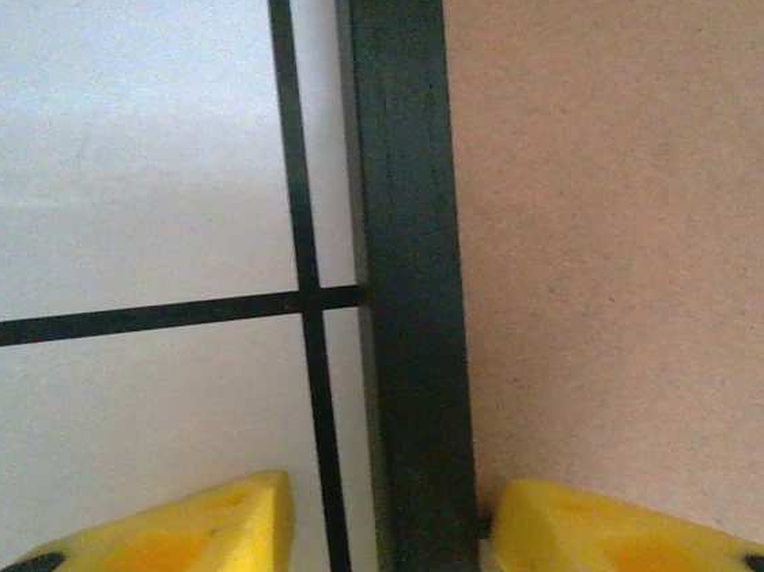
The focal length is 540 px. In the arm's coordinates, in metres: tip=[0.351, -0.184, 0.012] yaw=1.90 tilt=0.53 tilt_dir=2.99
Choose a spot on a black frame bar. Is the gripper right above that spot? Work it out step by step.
Black frame bar: pixel (392, 25)
Spot straight below the gripper: (402, 499)
Error right in the image ~ -0.004 m
Error up in the image ~ 0.079 m
Image right, in the arm's axes = (cos(yaw), sin(yaw)) = (cos(1.90), sin(1.90)) = (-0.323, 0.946)
Image up, in the arm's axes = (-sin(yaw), cos(yaw)) = (-0.946, -0.323)
Move = error right * image right + error up * image up = -0.004 * (-0.323, 0.946) + 0.079 * (-0.946, -0.323) = (-0.073, -0.029) m
Goal = tip + move = (0.351, -0.184) + (-0.073, -0.029) = (0.278, -0.213) m
Length of the move = sqrt((-0.073)**2 + (-0.029)**2) = 0.079 m
Lined up (within 0.02 m)? 0.079 >= 0.02, so no
